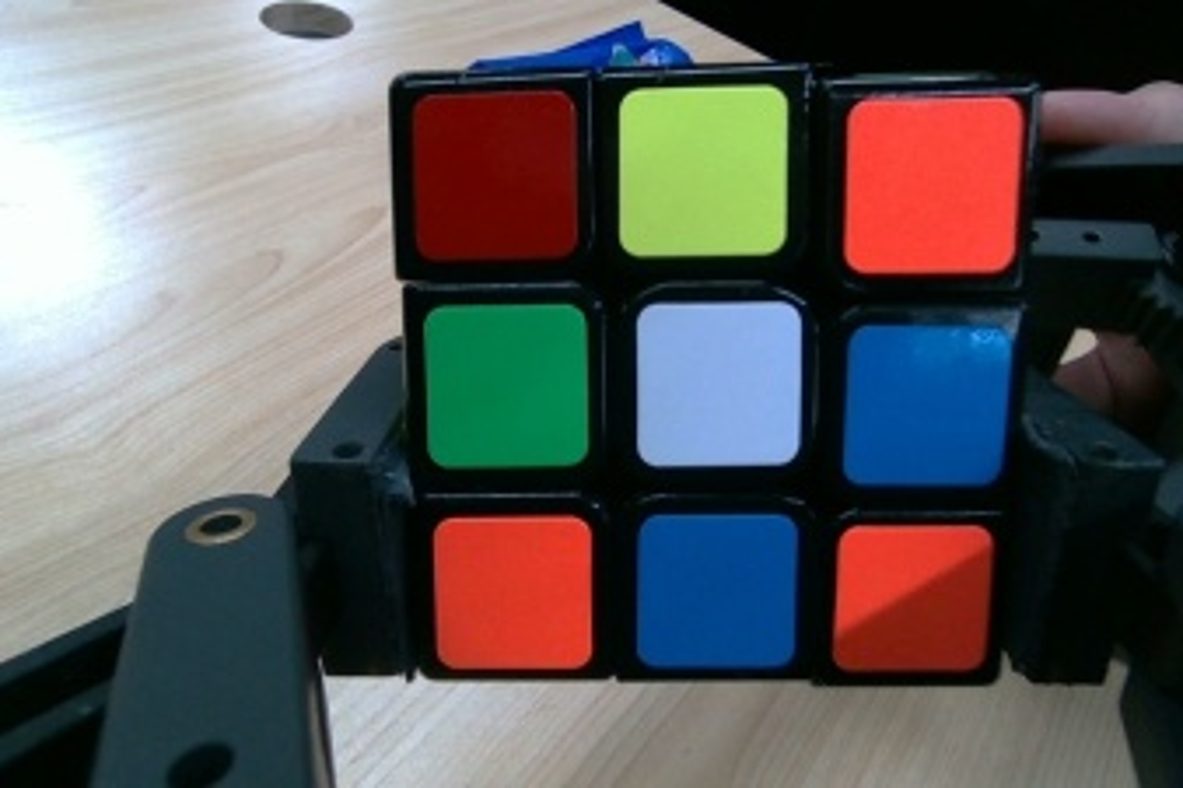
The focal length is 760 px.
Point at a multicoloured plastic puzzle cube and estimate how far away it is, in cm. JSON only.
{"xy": [712, 243], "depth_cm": 7.2}
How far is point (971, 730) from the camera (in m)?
0.21
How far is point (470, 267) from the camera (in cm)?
7.5
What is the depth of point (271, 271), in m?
0.28
